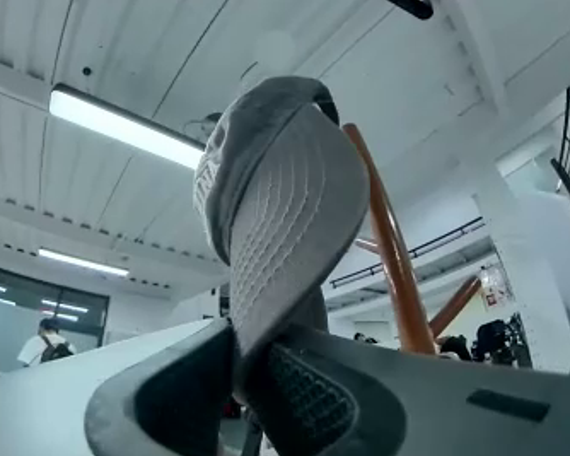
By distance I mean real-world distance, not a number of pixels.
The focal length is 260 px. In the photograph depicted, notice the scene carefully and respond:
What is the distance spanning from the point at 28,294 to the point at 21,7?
4680 mm

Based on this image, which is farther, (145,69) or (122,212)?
(122,212)

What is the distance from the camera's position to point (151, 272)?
13.486 feet

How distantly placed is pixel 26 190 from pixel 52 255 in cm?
93.7

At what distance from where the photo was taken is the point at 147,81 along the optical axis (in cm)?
126.8

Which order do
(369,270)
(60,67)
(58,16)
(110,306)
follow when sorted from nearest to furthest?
1. (58,16)
2. (60,67)
3. (110,306)
4. (369,270)

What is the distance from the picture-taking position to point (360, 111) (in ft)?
5.91

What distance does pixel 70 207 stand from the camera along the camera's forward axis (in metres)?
2.21

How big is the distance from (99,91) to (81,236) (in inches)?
85.06

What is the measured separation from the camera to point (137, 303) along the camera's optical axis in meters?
4.62

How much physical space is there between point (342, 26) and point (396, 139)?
113.7 cm

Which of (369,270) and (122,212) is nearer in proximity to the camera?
(122,212)

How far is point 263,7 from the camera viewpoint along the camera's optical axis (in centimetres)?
106.3

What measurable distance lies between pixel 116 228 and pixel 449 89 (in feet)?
11.81

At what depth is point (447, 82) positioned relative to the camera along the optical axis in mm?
1651

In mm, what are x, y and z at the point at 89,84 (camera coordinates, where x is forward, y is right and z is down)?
(1166, -1201, -894)

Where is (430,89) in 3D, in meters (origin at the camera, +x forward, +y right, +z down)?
(1.692, 1.125, -0.980)

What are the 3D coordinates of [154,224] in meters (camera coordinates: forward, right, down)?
(2.723, -1.493, -0.016)

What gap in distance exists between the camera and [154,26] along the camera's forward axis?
1.00 meters

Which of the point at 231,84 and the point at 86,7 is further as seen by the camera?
the point at 231,84

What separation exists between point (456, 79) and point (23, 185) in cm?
401.3

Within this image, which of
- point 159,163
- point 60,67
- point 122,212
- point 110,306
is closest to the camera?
point 60,67

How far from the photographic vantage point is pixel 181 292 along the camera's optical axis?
4985mm
